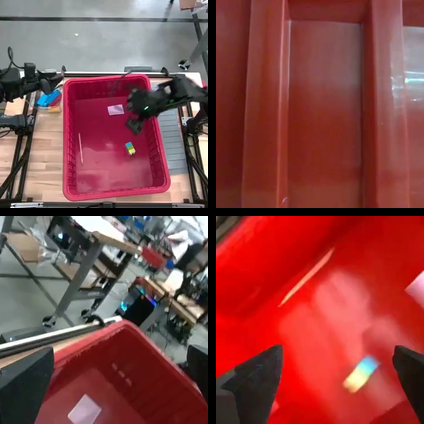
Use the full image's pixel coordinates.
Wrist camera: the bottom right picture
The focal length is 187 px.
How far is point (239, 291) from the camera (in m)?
0.42
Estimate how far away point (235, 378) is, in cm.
6.7
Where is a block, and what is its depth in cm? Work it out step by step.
Location: (360, 373)
Opposite edges: (348, 390), (373, 357)
Span in pixels = sqrt((373 - 348)^2 + (390 - 357)^2) = 41 px
Physical span: about 9.2 cm
Distance from the camera = focal length * physical span / span in pixels = 187 * 9.2 / 41 = 42.0 cm
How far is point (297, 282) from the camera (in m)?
0.49
